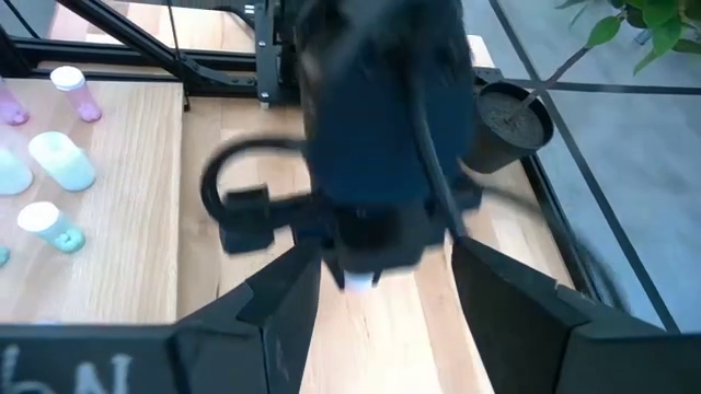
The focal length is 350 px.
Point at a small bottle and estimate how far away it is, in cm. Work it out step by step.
Position in the image: (61, 158)
Edge pixels: (38, 134), (89, 185)
Size in pixels = √((89 - 38)² + (185 - 134)²) = 72 px
Real size ≈ 6.6 cm
Distance = focal length × real size / size in pixels = 350 × 6.6 / 72 = 32.1 cm
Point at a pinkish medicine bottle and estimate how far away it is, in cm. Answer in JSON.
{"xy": [67, 76], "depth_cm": 36.0}
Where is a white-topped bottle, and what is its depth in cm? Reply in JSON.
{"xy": [15, 173], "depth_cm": 34.3}
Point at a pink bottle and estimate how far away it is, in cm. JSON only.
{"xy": [13, 113], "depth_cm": 38.5}
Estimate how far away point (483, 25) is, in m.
2.435
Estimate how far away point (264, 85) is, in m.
0.519
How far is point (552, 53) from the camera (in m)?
2.460
